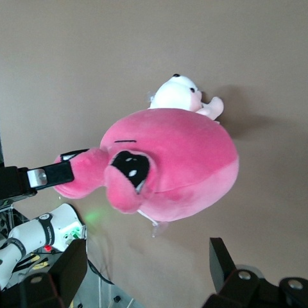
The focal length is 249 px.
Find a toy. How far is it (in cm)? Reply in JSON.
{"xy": [176, 160], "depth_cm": 23.5}
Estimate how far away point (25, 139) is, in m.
1.225
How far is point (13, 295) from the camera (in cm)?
10.4
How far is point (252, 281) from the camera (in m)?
0.103
